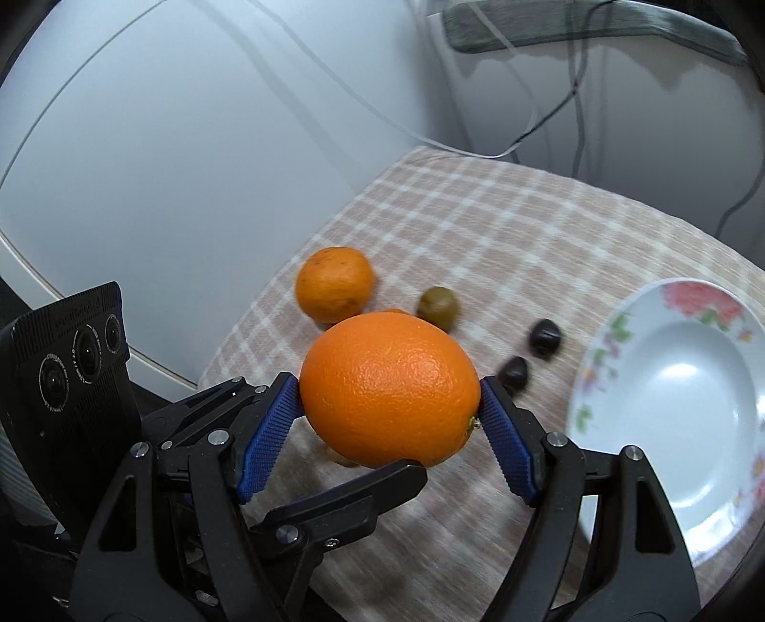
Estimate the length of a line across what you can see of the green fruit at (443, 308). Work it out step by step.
Real span ≈ 2.9 cm
Endpoints: (422, 296), (457, 316)
Apparent span = √((457 - 422)² + (316 - 296)²) = 40 px
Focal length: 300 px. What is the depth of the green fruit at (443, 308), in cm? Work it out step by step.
Depth = focal length × real span / apparent span = 300 × 2.9 / 40 = 21.8 cm
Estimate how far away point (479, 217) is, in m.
0.27
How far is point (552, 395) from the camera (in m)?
0.16
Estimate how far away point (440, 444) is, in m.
0.09
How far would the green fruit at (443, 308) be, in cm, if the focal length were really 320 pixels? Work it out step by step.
Depth = focal length × real span / apparent span = 320 × 2.9 / 40 = 23.2 cm
